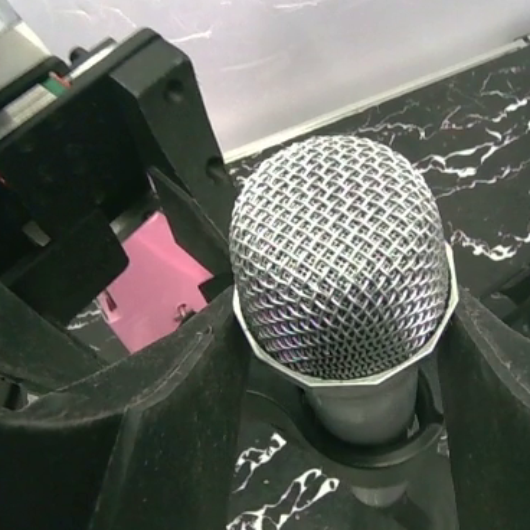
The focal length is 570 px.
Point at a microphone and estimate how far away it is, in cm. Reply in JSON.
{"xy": [344, 301], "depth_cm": 9.8}
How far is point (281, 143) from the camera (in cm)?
69.2
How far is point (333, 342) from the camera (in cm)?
10.4
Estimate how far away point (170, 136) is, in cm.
17.5
